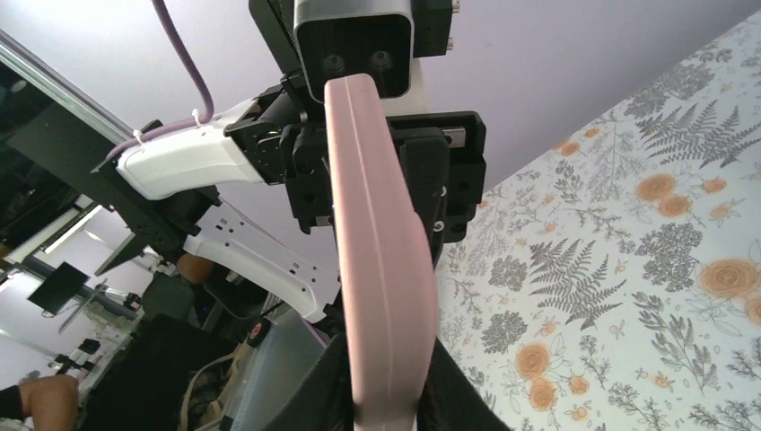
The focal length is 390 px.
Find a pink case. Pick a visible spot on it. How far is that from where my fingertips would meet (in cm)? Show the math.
Where the fingertips would meet: pixel (389, 356), depth: about 9.5 cm
Pink case: pixel (384, 253), depth: about 6.3 cm
Ahead = object depth - fingertip depth = 6.3 - 9.5 = -3.2 cm
Right of the fingertips: about -0.2 cm
Down from the fingertips: about -2.8 cm
Straight-line distance = sqrt(ahead^2 + right^2 + down^2) = sqrt((-3.2)^2 + (-0.2)^2 + (-2.8)^2) = 4.3 cm
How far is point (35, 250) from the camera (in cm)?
319.1
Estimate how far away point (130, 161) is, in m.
0.380
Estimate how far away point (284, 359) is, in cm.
84.6
